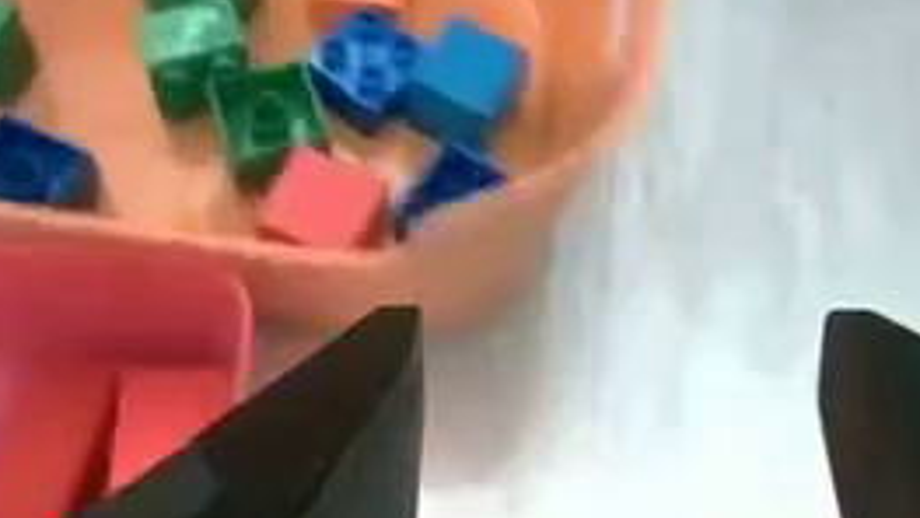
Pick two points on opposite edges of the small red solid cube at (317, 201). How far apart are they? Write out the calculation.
True size ≈ 3.4 cm
Edges: (271, 187), (385, 222)
Apparent size = √((385 − 271)² + (222 − 187)²) = 119 px
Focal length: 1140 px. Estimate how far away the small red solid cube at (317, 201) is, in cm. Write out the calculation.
Depth = focal length × true size / apparent size = 1140 × 3.4 / 119 = 32.6 cm
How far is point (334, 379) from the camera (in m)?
0.089
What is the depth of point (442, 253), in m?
0.266
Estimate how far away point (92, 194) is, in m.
0.350
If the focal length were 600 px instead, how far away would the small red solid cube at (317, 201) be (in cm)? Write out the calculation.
Depth = focal length × true size / apparent size = 600 × 3.4 / 119 = 17.1 cm
